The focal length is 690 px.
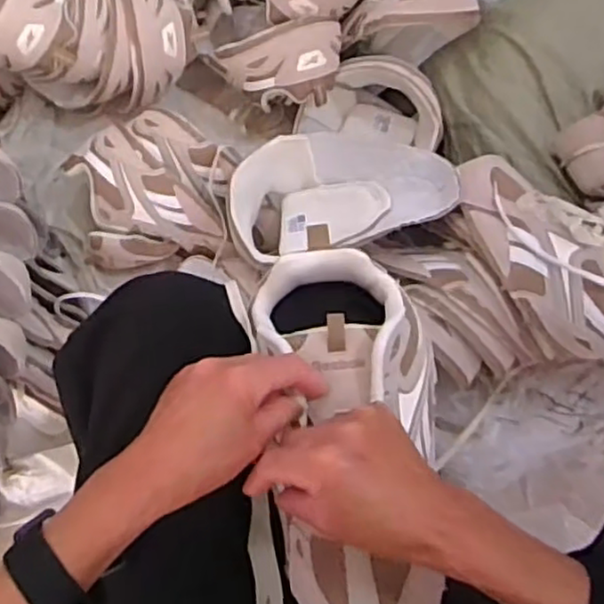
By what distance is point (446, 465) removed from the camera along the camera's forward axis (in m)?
0.767

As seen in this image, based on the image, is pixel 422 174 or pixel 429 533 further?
pixel 422 174

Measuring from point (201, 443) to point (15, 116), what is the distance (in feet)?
2.179

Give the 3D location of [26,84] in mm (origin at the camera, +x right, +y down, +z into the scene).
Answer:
(-361, -285, 864)

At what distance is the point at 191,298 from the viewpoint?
47.4 centimetres

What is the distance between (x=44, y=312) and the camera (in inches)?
29.89

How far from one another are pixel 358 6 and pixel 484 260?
1.258ft

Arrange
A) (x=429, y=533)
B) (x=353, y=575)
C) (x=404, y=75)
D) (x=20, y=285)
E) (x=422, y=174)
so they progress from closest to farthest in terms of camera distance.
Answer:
(x=429, y=533)
(x=353, y=575)
(x=20, y=285)
(x=422, y=174)
(x=404, y=75)

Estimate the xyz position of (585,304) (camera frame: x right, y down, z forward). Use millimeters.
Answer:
(253, 2, 642)

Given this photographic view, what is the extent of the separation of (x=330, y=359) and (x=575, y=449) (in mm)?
451

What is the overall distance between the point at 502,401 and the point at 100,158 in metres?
0.513

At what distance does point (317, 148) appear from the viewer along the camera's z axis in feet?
2.571

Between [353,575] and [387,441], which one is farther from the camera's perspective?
[353,575]

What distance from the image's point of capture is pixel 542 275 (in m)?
0.654

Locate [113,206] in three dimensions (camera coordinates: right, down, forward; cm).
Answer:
(-21.5, -10.8, 76.5)

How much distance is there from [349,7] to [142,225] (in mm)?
380

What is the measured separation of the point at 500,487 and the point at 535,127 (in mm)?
408

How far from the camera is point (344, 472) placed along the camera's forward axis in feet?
1.190

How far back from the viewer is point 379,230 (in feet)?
2.346

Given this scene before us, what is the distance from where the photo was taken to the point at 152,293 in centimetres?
46.7

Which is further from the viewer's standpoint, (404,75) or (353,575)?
(404,75)

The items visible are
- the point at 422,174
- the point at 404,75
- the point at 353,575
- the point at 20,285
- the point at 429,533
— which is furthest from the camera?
the point at 404,75

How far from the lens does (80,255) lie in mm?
839
